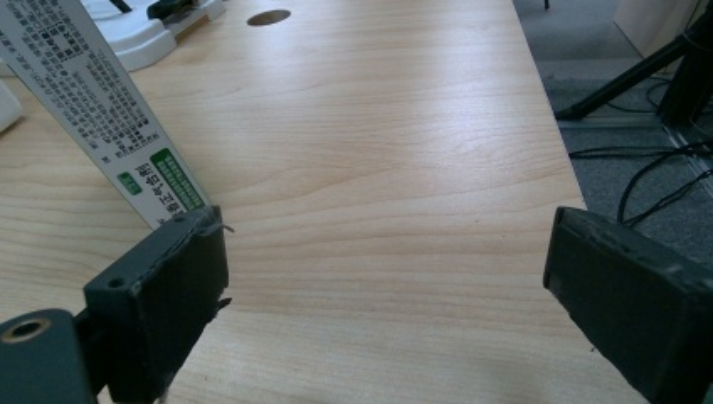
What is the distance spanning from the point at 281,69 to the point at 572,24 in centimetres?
188.0

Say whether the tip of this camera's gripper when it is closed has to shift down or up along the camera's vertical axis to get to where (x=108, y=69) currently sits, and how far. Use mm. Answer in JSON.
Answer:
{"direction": "up", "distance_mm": 52}

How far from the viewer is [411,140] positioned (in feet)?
0.670

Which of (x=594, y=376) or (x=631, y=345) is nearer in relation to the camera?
(x=631, y=345)

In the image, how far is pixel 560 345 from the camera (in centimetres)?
11.5

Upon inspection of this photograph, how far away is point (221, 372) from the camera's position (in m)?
0.124

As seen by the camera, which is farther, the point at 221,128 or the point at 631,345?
the point at 221,128

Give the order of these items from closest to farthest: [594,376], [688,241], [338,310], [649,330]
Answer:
[649,330] → [594,376] → [338,310] → [688,241]

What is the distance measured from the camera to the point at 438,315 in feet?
0.421

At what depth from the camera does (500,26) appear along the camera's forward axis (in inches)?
11.83

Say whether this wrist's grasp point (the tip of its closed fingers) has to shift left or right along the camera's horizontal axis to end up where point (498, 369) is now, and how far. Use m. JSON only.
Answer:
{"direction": "right", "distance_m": 0.036}

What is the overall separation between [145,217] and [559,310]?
16.7cm

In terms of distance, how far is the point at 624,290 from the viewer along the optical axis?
67mm

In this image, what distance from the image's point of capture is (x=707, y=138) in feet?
3.340

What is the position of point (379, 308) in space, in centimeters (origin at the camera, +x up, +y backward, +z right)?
(-3.9, -13.4, 0.9)

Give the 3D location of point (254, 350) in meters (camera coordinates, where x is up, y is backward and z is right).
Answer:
(-0.053, -0.128, -0.036)

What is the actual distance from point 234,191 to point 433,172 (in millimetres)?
104

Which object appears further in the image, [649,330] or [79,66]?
[79,66]

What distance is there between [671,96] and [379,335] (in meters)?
1.325

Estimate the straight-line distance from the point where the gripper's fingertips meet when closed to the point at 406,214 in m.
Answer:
0.054

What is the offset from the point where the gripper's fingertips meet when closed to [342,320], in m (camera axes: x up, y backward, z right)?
(-0.036, -0.020, -0.014)

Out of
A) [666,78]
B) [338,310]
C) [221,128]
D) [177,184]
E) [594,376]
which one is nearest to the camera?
[594,376]

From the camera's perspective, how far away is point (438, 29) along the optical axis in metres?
0.313

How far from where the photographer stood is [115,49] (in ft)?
1.085

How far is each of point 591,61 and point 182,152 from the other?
1.651 meters

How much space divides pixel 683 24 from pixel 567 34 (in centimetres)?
47.0

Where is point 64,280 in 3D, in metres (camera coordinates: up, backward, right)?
(-0.036, -0.165, -0.132)
